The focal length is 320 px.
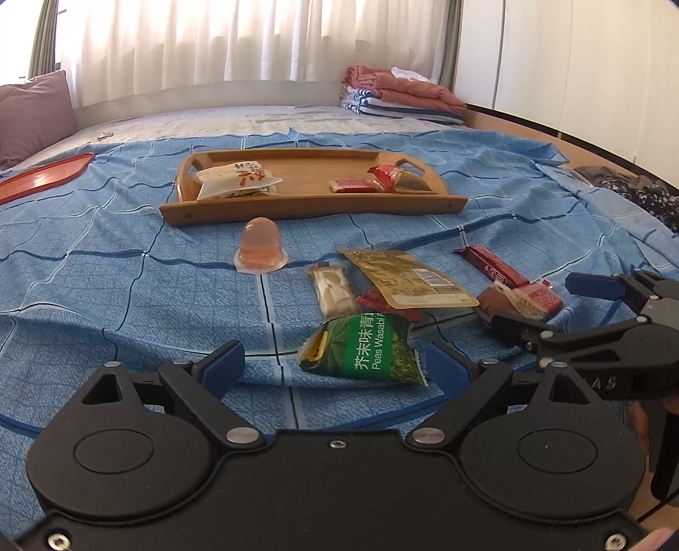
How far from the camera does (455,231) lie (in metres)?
0.322

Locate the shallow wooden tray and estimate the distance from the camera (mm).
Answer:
(314, 206), 340 mm

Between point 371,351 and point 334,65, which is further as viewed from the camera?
point 334,65

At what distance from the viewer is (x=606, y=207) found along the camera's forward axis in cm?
47.7

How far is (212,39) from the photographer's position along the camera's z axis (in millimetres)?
1194

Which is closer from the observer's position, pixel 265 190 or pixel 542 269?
pixel 542 269

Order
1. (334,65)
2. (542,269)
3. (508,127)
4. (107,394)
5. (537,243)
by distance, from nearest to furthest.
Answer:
(107,394), (542,269), (537,243), (508,127), (334,65)

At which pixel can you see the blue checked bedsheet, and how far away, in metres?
(106, 271), 0.218 metres

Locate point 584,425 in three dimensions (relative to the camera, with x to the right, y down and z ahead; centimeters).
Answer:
(5.7, 3.7, 5.0)

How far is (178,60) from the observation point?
119.6 centimetres

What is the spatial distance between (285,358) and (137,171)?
0.466 m

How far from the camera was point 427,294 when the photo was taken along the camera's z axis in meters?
0.188

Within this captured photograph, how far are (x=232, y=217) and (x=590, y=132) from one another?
1227 mm

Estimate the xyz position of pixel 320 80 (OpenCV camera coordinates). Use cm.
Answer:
(-9.6, -99.6, 148.4)

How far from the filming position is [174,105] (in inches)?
52.23

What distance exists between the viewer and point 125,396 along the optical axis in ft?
0.221

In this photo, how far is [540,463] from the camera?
0.142 feet

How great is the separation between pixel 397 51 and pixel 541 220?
1.612 metres

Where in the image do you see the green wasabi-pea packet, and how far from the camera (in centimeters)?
(365, 348), 16.6 centimeters

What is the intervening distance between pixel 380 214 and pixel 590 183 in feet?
2.941
